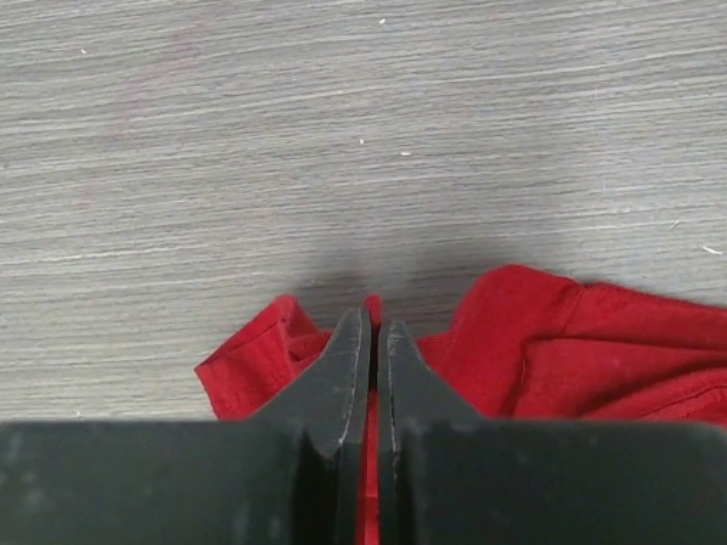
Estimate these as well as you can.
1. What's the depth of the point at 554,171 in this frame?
9.9 inches or so.
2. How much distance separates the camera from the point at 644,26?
The depth is 9.6 inches.
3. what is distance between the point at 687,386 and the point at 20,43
It's about 14.1 inches.
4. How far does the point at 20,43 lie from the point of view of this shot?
I'd estimate 11.6 inches.
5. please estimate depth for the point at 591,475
I'd say 1.3 inches.
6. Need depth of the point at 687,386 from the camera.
Roughly 8.8 inches from the viewpoint.
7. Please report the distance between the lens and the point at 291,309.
It's about 10.1 inches away.
